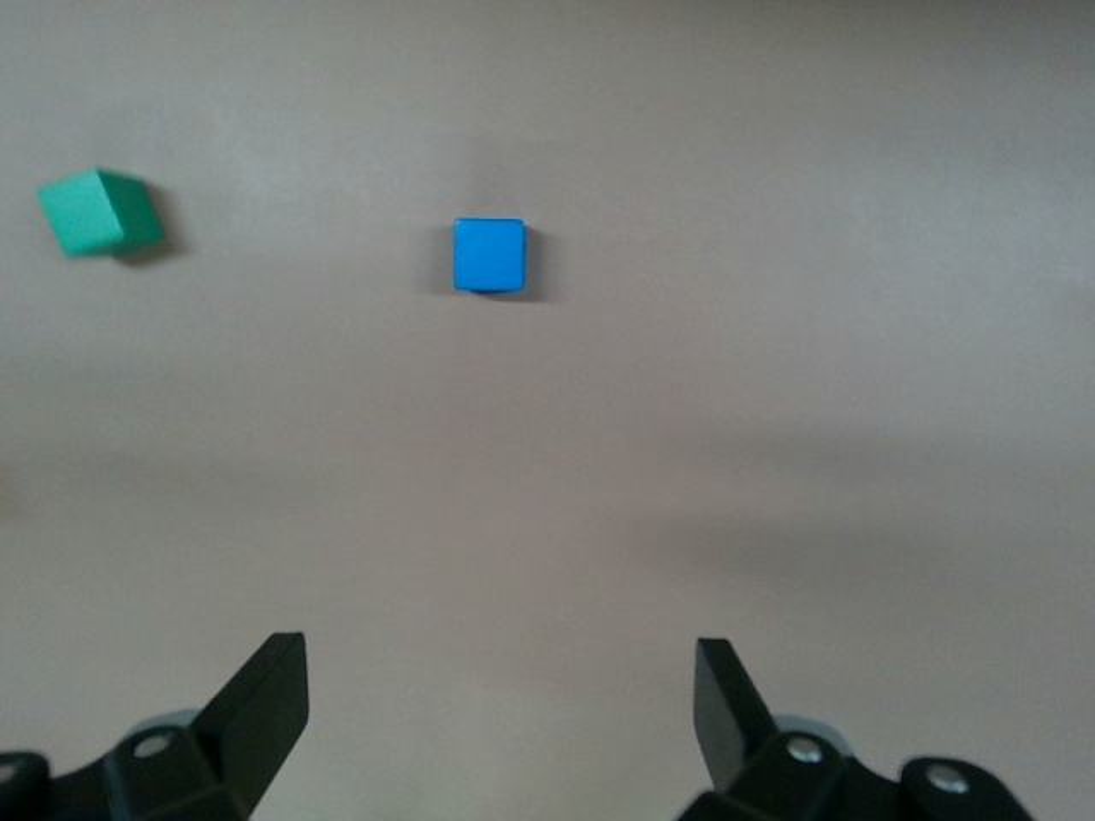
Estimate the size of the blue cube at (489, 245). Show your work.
Actual size ~ 5.2 cm
Endpoints: (489, 218), (489, 293)
Size in pixels = 293 - 218 = 75 px
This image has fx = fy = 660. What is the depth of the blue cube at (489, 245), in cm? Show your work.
Depth = focal length * actual size / size in pixels = 660 * 5.2 / 75 = 45.8 cm
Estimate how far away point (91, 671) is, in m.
0.597
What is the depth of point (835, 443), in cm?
54.2
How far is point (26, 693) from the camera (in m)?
0.603
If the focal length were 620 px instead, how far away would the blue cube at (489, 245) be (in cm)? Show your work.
Depth = focal length * actual size / size in pixels = 620 * 5.2 / 75 = 43.0 cm
